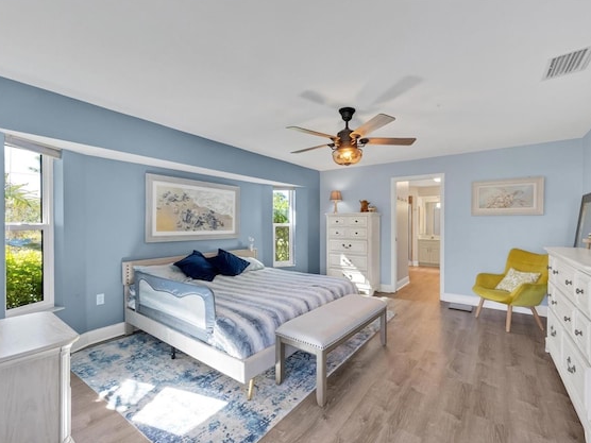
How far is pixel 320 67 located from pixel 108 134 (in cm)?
224

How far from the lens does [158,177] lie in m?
3.79

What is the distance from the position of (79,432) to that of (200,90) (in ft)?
8.55

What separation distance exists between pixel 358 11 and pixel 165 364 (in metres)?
3.16

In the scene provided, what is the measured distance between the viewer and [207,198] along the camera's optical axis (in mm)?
4360

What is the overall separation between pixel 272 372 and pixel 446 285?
11.2 feet

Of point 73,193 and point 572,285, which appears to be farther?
point 73,193

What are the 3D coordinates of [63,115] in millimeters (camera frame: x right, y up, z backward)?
(-2051, 943, -2659)

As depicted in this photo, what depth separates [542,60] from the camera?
188cm

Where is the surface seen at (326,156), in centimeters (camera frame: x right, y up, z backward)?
(53, 108, -477)

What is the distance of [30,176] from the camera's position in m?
2.96

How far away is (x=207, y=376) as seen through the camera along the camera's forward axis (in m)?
2.53

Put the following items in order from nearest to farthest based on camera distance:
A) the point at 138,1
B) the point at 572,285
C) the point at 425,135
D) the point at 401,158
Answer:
the point at 138,1 → the point at 572,285 → the point at 425,135 → the point at 401,158

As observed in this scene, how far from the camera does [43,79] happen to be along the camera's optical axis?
2355 mm

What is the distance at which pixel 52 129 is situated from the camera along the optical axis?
2.61m

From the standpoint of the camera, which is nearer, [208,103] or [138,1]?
[138,1]

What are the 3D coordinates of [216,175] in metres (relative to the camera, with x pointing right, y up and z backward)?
(-1.18, 0.69, -4.42)

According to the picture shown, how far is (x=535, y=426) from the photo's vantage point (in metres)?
1.82

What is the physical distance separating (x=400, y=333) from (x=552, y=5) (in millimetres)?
3165

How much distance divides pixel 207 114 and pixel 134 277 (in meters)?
2.07

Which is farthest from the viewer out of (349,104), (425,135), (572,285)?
(425,135)

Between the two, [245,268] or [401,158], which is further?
[401,158]

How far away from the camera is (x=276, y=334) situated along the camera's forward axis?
2360 millimetres
